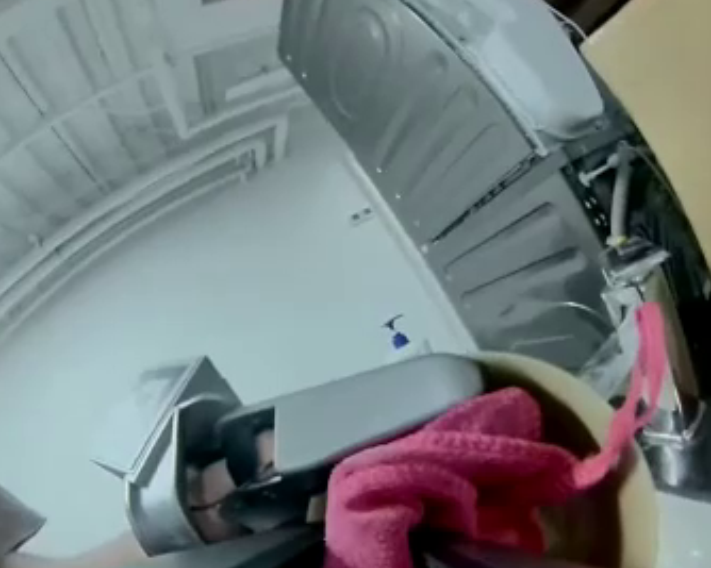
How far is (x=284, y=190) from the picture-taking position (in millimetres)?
2508

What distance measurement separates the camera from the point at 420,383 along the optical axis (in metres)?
0.10

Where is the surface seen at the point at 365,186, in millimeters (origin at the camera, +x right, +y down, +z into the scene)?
(75, -798, 2650)

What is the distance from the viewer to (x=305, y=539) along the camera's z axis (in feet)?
0.24

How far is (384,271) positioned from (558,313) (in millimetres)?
1879

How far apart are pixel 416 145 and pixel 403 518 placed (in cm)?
79.7

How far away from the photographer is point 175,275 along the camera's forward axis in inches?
85.17

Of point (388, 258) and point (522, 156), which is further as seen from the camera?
point (388, 258)

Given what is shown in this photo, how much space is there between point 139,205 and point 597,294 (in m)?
2.47

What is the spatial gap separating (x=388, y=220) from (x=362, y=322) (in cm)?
85.9

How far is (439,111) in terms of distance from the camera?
650 millimetres

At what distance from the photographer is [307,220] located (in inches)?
97.44

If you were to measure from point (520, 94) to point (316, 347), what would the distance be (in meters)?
1.95

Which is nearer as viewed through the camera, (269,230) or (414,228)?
(414,228)

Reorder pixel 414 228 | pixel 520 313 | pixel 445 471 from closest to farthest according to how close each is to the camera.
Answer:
pixel 445 471
pixel 520 313
pixel 414 228

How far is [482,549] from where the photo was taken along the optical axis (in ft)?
0.21

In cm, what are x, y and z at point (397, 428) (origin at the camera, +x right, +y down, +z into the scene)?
(1.3, 4.3, 9.0)

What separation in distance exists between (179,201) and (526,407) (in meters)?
2.62

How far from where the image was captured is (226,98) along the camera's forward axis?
5.888ft

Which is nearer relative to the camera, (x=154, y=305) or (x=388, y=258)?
(x=154, y=305)

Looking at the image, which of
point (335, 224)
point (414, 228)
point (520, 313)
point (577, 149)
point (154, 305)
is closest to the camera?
point (577, 149)

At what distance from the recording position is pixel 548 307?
64.0cm

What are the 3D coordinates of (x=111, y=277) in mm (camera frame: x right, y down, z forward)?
(-1765, -124, 2066)
